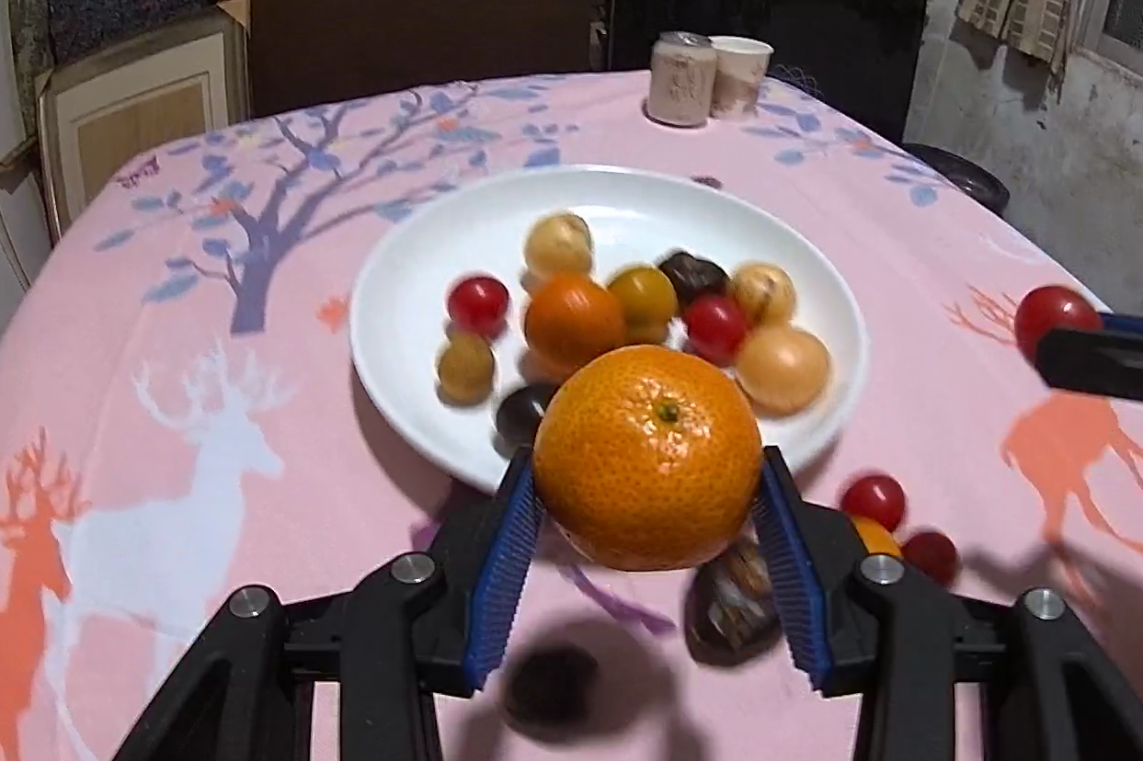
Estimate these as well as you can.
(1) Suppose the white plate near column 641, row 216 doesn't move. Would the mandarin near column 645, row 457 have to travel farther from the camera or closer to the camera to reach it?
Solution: Farther
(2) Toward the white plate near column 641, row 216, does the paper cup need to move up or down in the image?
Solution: Down
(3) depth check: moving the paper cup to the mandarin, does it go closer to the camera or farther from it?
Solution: Closer
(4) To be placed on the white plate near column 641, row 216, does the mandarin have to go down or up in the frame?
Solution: Up
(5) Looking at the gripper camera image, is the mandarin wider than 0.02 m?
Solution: Yes
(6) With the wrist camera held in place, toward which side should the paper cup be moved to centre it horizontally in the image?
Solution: Left
